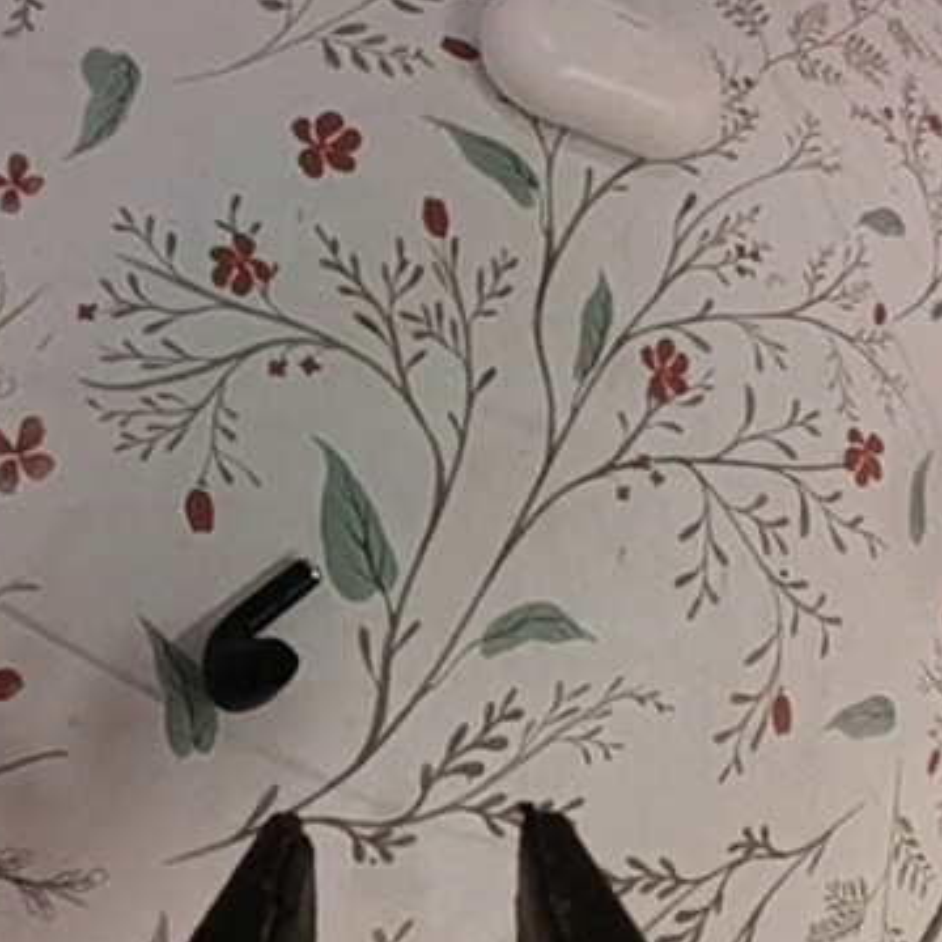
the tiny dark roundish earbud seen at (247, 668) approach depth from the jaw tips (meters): 0.055
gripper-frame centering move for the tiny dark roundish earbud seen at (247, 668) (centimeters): 3.1 to the left, then 2.3 down
